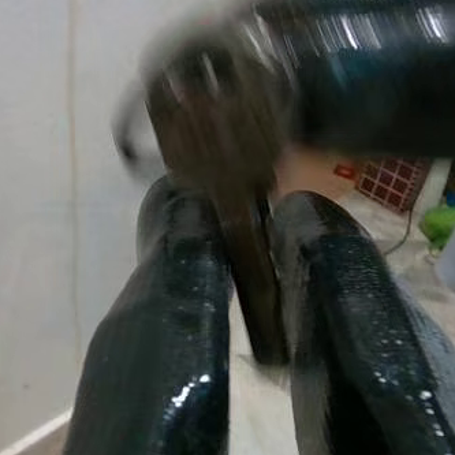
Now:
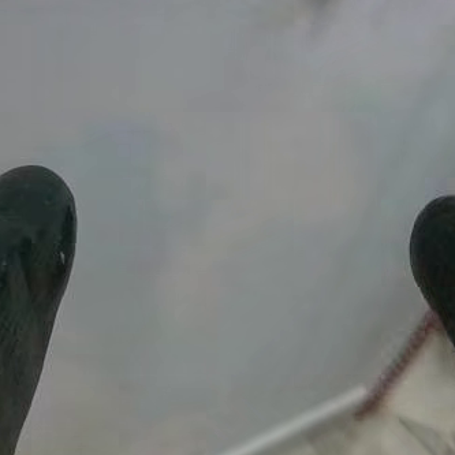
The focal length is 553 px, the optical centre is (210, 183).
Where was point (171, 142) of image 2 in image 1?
out of view
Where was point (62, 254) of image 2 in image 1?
on the gripper
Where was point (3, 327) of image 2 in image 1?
on the gripper
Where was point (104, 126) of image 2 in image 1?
out of view
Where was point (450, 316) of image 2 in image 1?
on the gripper
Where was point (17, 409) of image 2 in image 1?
on the gripper
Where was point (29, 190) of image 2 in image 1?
on the gripper
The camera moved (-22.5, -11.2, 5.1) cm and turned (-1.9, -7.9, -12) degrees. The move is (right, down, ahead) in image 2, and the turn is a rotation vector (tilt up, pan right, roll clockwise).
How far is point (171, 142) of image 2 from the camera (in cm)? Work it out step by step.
Same point in image 1: out of view, so can't triangulate
Estimated depth ≈ 39.5 cm
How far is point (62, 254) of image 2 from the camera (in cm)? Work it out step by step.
Same point in image 1: it moves with the camera, so can't triangulate
Estimated depth ≈ 9.1 cm
